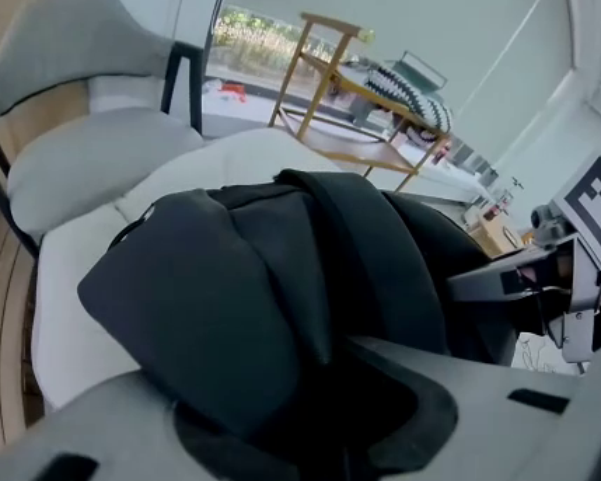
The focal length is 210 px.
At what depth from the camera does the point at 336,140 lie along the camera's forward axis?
2.426 feet

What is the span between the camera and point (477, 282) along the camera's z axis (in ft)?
0.472

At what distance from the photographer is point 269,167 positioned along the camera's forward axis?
1.612 feet

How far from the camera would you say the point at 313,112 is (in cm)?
50.1

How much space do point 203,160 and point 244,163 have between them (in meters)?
0.094

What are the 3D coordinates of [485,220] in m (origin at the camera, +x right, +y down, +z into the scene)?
(1.043, -0.103, 0.956)

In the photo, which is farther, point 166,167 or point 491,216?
point 491,216

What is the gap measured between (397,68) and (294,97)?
587 mm

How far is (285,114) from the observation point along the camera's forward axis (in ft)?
2.231

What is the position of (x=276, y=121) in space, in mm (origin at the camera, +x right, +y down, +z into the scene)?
(-92, -446, 724)

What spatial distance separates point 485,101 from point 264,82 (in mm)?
1729

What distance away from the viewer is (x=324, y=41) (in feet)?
2.271

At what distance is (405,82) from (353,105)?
2.248ft

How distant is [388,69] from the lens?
1.743 feet

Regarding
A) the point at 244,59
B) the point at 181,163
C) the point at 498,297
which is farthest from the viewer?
the point at 244,59

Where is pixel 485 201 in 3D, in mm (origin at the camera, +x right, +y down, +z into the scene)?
(2402, -495, 2180)

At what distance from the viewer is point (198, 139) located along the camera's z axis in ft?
1.477

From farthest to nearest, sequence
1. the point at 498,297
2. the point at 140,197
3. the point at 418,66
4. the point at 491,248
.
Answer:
1. the point at 491,248
2. the point at 418,66
3. the point at 140,197
4. the point at 498,297

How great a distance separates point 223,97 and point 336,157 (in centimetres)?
52.1

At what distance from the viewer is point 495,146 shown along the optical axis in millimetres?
1733

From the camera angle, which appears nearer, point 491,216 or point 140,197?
point 140,197

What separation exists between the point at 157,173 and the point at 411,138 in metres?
1.102

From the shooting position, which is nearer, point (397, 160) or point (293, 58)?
point (293, 58)
